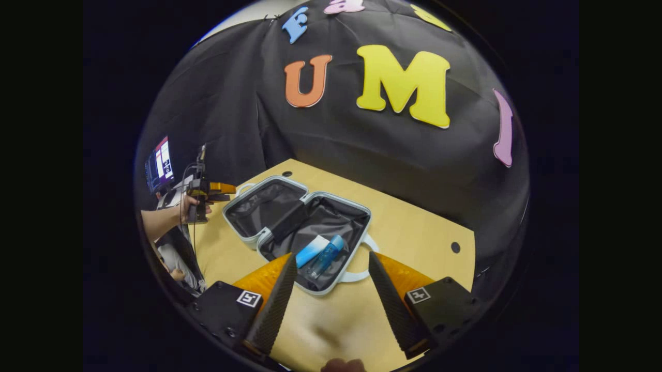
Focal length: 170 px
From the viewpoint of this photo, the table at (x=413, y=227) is 54.0 cm away.
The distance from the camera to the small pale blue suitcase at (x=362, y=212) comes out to 49.7 cm.
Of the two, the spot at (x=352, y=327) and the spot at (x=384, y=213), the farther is the spot at (x=384, y=213).
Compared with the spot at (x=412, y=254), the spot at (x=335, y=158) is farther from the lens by 30.8 cm.
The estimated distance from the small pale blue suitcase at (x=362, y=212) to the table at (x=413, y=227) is 21.7 cm.
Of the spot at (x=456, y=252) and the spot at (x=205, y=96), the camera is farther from the spot at (x=205, y=96).
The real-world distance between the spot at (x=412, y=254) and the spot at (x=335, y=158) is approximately 55.8 cm.
